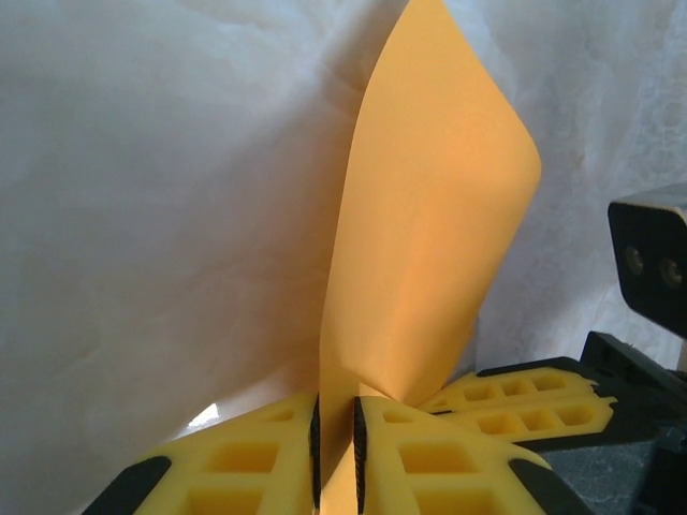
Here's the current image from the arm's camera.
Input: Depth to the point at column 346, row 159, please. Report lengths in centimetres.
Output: 11.0 centimetres
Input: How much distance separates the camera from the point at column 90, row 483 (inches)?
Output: 3.2 inches
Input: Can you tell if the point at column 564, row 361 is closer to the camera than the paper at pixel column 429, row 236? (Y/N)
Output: N
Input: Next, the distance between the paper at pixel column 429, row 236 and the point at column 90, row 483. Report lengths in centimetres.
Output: 10.7 centimetres
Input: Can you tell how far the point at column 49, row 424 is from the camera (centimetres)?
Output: 7.6 centimetres
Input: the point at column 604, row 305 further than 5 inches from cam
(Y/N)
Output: Y
